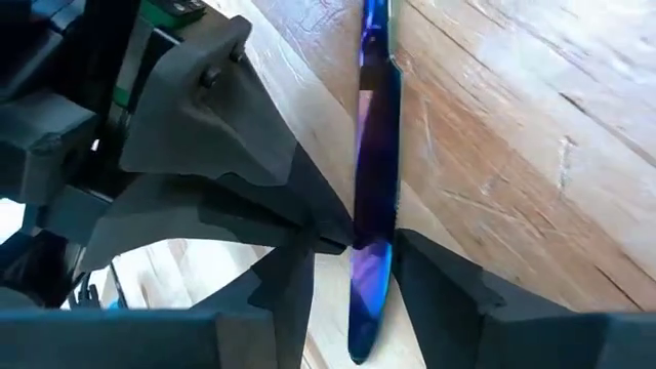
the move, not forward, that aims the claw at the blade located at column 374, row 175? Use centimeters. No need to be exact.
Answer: Right: 0 centimeters / up: 3 centimeters
